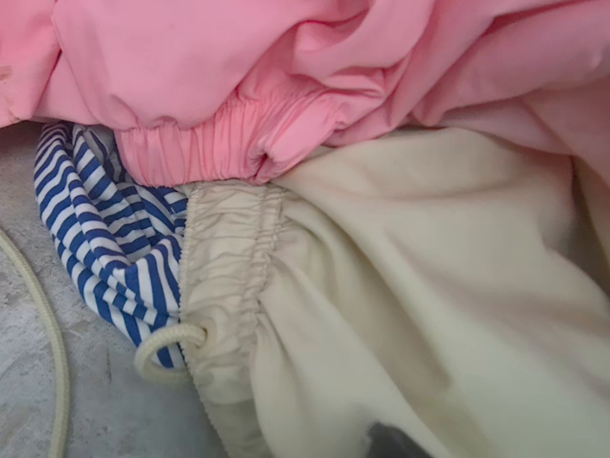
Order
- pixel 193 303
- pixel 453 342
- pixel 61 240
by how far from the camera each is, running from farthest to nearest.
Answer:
pixel 61 240 → pixel 193 303 → pixel 453 342

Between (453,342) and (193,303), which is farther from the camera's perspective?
(193,303)

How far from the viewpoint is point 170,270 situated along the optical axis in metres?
0.16

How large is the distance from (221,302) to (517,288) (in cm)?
9.2

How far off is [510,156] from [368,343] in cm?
9.0

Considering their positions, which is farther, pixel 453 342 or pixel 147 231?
pixel 147 231

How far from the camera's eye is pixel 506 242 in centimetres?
16.7

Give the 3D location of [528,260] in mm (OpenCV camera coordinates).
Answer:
(67, 9, 172)

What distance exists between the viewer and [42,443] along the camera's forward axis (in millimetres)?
146

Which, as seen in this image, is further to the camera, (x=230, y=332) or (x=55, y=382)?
(x=55, y=382)

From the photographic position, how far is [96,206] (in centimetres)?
18.0

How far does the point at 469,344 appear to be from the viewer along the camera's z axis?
0.13 metres

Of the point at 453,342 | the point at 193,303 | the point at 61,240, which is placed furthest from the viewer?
the point at 61,240

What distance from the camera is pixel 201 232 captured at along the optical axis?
0.547 ft

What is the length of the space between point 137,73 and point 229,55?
33mm

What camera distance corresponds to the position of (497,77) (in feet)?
0.44

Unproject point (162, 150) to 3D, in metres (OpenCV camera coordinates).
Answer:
(-0.056, -0.029, 0.165)

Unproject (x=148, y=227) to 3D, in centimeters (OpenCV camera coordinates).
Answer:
(-6.9, 0.0, 18.3)

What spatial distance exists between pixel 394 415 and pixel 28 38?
0.19 meters

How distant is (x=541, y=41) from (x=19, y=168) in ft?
0.75

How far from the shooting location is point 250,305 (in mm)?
137

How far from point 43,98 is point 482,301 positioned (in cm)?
17.6

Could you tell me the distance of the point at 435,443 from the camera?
11.7 centimetres
